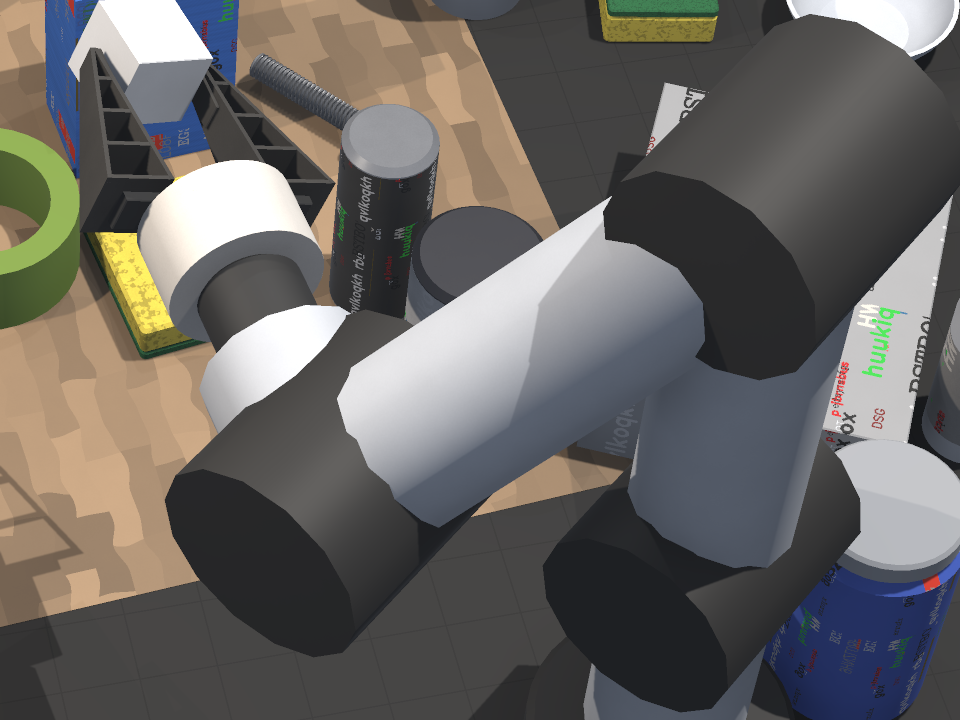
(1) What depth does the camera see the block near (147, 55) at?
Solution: 5.6 ft
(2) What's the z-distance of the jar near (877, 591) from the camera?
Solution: 5.8 ft
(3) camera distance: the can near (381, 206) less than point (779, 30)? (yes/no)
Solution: no
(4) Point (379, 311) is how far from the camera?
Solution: 6.5 ft
